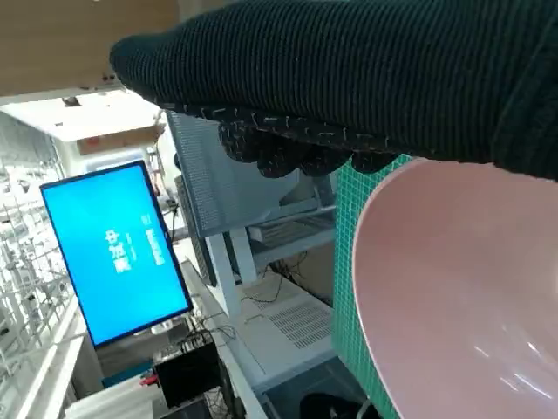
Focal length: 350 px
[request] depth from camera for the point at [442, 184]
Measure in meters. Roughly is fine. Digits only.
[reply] 0.18
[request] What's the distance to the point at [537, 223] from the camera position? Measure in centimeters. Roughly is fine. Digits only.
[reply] 17
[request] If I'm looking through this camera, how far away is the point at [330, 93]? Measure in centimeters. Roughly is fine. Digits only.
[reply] 6
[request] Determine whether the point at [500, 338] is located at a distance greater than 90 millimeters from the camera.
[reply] yes
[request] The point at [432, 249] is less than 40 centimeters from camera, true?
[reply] yes
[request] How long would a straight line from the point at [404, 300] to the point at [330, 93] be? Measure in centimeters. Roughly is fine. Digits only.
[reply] 19
